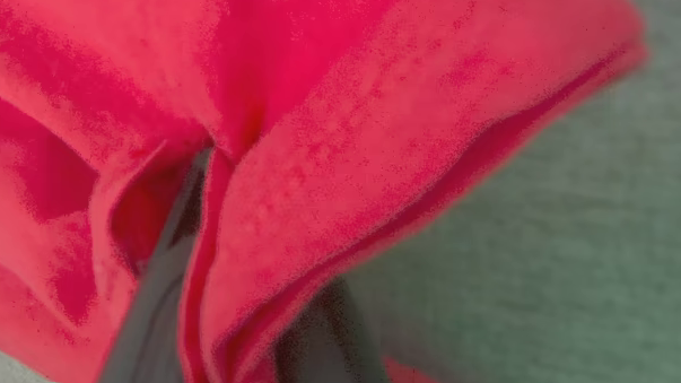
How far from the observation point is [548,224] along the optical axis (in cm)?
9.9

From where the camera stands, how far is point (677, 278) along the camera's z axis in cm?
9.5

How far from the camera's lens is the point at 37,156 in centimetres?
12.9

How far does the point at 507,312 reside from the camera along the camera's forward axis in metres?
0.107

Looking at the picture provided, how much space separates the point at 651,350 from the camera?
100 millimetres

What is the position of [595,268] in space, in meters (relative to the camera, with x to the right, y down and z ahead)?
(0.040, 0.012, 0.099)

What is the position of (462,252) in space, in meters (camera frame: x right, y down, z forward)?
(0.021, 0.011, 0.106)

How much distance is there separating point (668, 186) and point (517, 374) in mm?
41

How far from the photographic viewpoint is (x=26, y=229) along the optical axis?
0.416ft

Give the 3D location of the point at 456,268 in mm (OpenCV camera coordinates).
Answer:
(20, 13, 108)

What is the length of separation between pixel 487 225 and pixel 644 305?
0.084ft

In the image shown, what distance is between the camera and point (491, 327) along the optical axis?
109 millimetres

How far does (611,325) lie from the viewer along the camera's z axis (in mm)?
101

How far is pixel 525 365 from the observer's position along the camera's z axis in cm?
10.8
